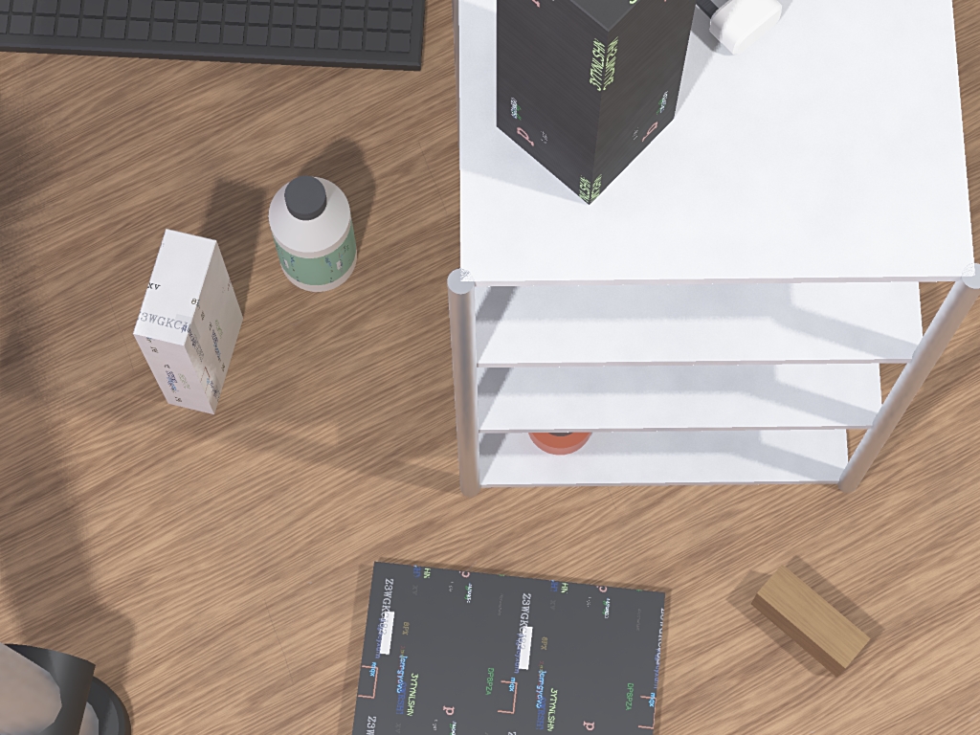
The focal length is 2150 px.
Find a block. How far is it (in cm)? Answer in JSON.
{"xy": [810, 620], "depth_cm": 154.8}
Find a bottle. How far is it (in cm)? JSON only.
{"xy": [313, 233], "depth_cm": 157.6}
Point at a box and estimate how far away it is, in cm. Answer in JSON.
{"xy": [189, 321], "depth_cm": 148.2}
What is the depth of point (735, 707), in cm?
156.8
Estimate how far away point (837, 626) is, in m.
1.547
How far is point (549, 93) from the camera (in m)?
1.113
